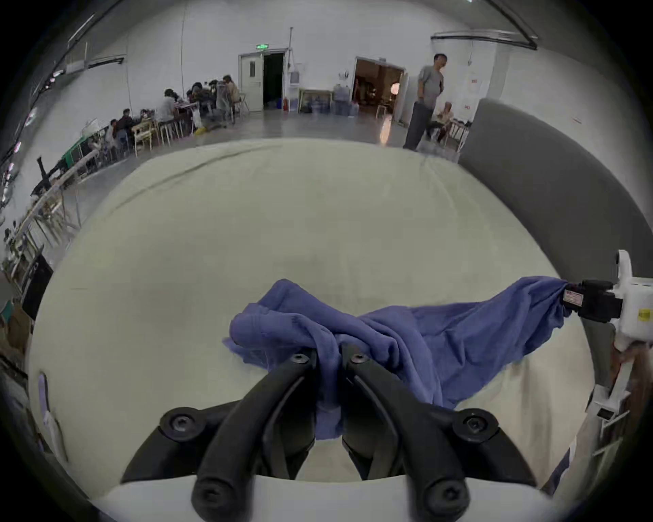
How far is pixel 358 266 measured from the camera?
1.093ft

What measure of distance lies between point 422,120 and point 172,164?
116.47 inches

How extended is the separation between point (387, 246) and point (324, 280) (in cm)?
15.1

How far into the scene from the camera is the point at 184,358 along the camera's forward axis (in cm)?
19.9

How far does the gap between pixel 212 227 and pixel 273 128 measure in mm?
3681

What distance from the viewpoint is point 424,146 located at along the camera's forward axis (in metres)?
3.253

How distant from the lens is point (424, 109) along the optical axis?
191.7cm

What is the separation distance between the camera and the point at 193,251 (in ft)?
1.053

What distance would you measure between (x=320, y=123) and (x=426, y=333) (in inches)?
181.10

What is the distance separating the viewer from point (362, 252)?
0.357 meters

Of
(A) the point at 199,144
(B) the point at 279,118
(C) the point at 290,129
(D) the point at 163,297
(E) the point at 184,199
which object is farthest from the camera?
(B) the point at 279,118

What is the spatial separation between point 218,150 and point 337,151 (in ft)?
1.772

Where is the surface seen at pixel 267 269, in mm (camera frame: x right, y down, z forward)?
(-99, 13, 313)

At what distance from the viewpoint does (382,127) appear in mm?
4058

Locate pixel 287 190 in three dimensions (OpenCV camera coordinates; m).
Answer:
(-0.103, -0.189, 0.482)

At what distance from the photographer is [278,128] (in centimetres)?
301.5

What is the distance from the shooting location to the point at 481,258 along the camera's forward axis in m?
0.384

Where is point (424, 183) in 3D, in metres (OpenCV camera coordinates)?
(0.361, -0.288, 0.616)

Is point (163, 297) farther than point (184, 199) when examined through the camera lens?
No

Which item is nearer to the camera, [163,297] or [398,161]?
[163,297]

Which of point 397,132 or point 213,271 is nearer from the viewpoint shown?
point 213,271

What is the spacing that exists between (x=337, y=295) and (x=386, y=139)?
3.938m

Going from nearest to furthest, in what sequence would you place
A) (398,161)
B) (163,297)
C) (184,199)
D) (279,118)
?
(163,297)
(184,199)
(398,161)
(279,118)
